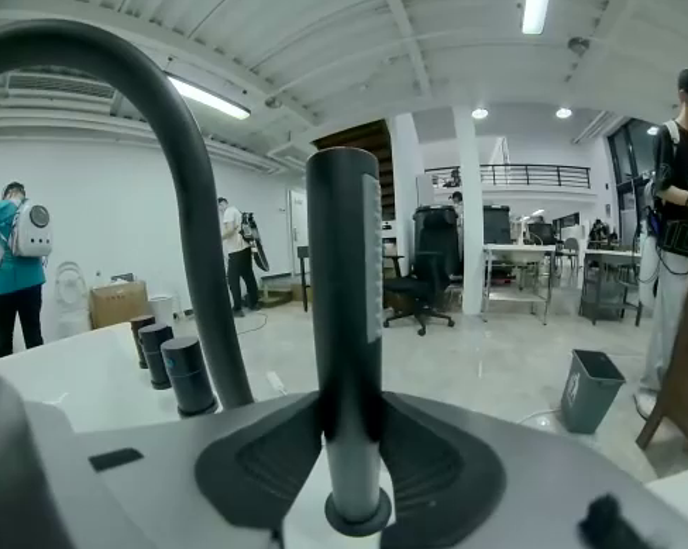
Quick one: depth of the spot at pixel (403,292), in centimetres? 196.4 cm.
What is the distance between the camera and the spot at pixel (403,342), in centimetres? 170.2 cm.
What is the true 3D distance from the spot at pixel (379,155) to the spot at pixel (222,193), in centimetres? 286.0 cm.
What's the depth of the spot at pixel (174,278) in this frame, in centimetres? 277.0 cm.
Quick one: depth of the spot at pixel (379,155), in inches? 136.2 in.
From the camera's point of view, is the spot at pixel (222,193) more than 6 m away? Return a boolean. False
